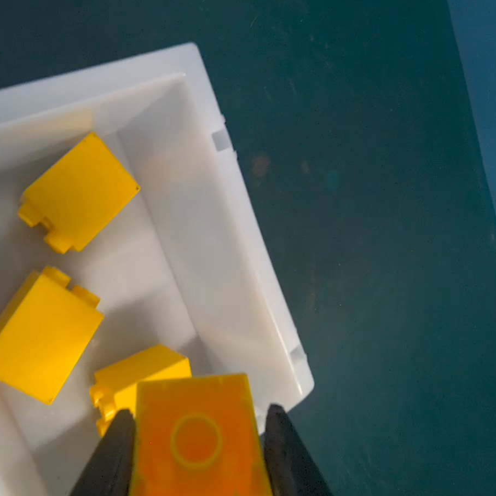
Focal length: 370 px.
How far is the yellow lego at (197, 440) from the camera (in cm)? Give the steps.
Physical span ~ 2.6 cm
Opposite edges: (135, 440), (259, 440)
Apparent span = 259 - 135 = 124 px
Depth = focal length * physical span / apparent span = 370 * 2.6 / 124 = 7.8 cm
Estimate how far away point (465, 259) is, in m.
0.355
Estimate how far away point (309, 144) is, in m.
0.264
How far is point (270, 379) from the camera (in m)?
0.155
